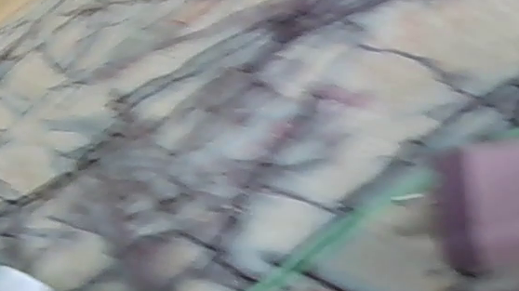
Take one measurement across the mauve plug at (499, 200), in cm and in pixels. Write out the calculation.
Real size: about 4.9 cm
Endpoints: (490, 142), (511, 272)
Size in the image = sqrt((511 - 490)^2 + (272 - 142)^2) = 132 px
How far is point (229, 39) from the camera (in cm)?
34.6
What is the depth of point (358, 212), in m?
0.260
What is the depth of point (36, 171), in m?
0.356
